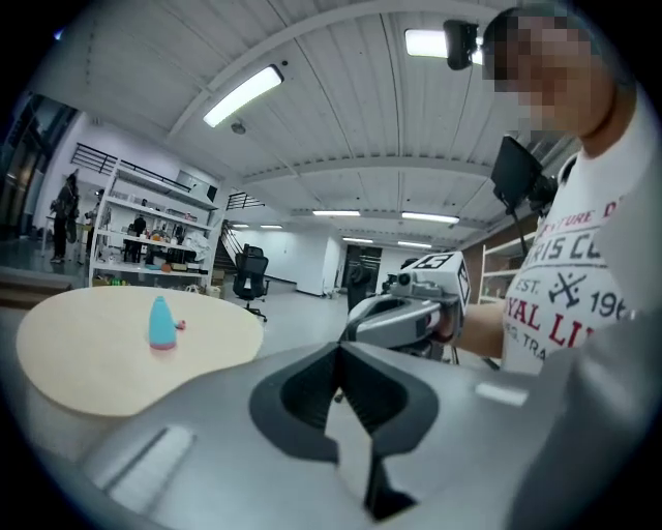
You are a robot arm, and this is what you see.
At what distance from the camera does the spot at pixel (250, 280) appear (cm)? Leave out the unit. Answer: 219.4
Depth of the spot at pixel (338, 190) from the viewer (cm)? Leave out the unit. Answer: 331.2
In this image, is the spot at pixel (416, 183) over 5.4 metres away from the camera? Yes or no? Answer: No
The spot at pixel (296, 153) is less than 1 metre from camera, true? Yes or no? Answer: No
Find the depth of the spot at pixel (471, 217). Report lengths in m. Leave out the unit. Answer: 3.054
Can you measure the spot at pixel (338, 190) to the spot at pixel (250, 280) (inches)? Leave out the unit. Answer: 101.8
